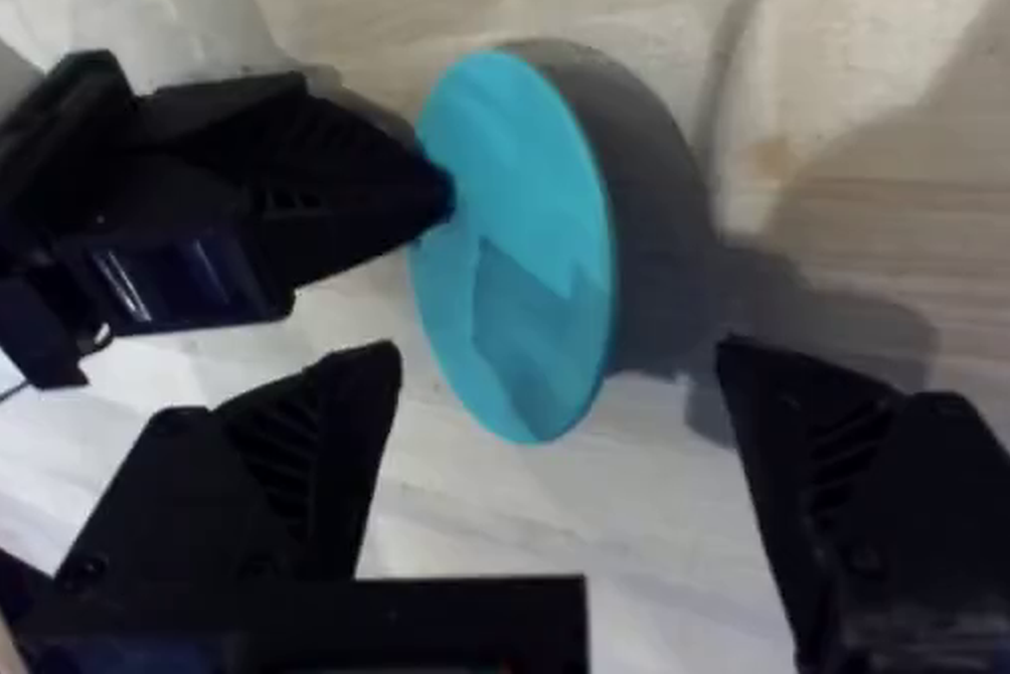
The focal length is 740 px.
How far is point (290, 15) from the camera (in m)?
0.263
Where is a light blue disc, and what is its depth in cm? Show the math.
Position in the image: (514, 264)
Edges: (503, 52), (520, 440)
Apparent size = √((520 - 503)² + (440 - 52)²) = 388 px
Actual size ≈ 11.2 cm
Depth = focal length · actual size / apparent size = 740 · 11.2 / 388 = 21.4 cm
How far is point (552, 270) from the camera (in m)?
0.201
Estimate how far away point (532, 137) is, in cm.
19.6
